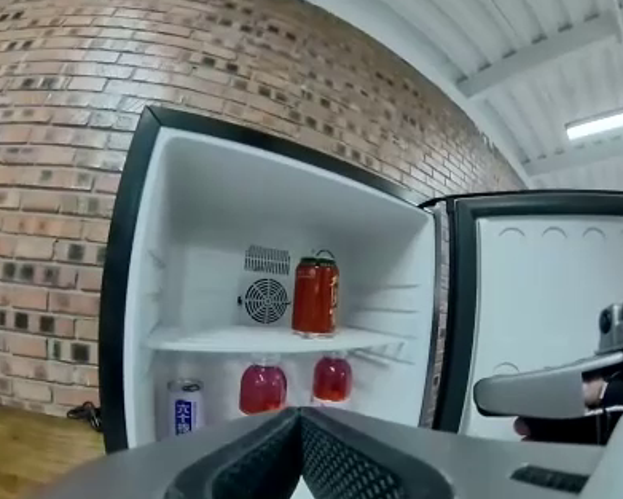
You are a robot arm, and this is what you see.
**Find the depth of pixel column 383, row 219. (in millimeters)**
Close to 375 mm.

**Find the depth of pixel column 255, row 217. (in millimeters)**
Close to 393 mm.

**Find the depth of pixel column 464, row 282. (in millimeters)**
Close to 296 mm.

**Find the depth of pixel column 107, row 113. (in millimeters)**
Close to 481 mm.

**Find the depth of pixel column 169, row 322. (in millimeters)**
Close to 319 mm.

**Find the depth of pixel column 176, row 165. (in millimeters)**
Close to 232 mm.

